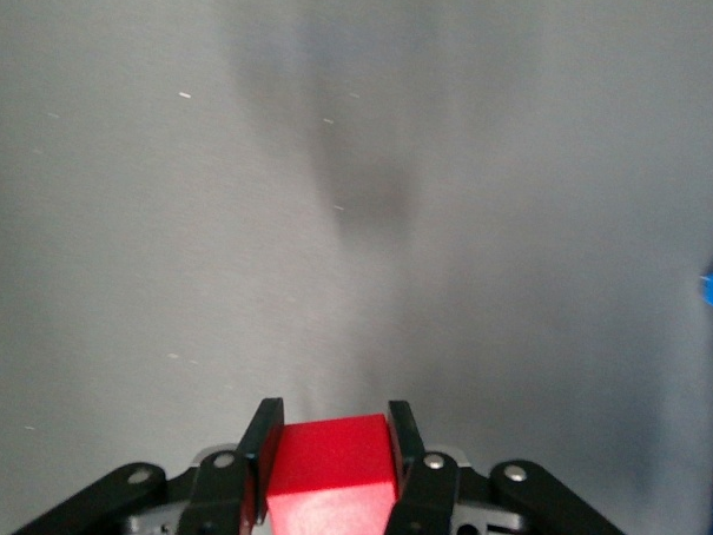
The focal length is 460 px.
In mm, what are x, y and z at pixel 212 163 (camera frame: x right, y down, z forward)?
(-73, -53, 230)

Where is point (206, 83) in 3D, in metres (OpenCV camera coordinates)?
(-0.071, -0.088, 0.217)

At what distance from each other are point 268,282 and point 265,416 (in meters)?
0.116

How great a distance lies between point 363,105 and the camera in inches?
8.87

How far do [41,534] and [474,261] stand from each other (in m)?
0.221

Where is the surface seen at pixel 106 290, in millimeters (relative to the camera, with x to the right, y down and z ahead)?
(-137, 13, 249)

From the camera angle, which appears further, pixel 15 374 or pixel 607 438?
pixel 607 438

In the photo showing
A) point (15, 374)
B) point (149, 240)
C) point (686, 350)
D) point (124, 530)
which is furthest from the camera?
point (686, 350)

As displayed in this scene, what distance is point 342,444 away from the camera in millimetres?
132

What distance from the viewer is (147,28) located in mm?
207

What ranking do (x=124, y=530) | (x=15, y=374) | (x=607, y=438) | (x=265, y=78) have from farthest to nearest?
(x=607, y=438) > (x=15, y=374) > (x=265, y=78) > (x=124, y=530)

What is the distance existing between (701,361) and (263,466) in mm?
295

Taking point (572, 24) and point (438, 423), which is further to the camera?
point (438, 423)

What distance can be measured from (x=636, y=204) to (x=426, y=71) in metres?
0.140

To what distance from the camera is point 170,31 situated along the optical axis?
0.208 metres

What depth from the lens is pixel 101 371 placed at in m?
0.266

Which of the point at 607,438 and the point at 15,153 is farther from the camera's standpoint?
the point at 607,438

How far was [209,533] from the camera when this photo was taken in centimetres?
8.4

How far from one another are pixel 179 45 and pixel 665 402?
0.358m

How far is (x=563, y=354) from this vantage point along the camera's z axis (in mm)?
284

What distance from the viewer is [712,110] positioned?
23.8cm

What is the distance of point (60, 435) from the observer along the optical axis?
0.913ft

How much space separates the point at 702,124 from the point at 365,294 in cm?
20.1
